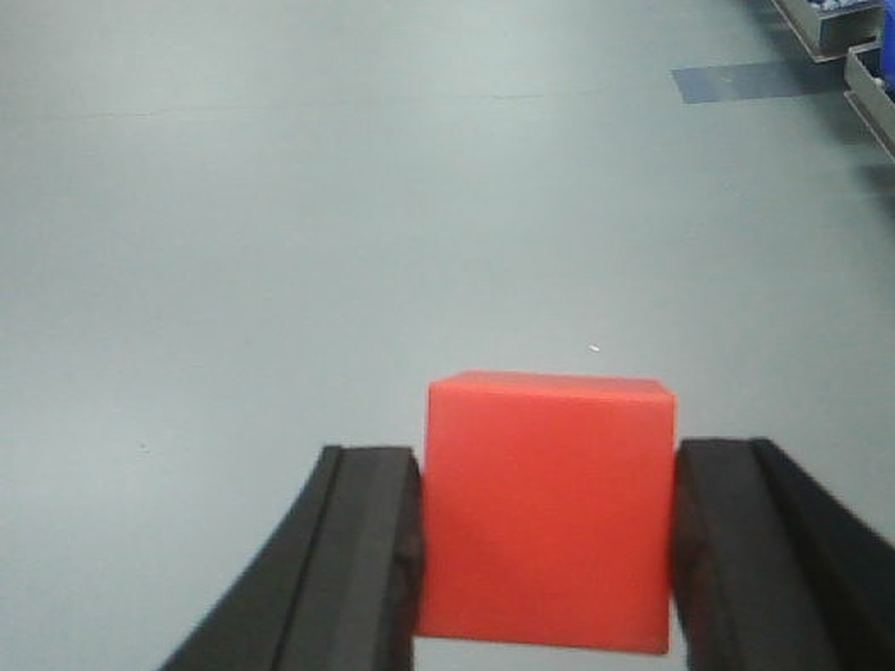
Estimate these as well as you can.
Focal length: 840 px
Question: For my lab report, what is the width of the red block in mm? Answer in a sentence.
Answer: The estimated width of the red block is 33mm.

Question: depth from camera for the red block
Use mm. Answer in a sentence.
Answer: The camera sees the red block at a depth of 115mm.

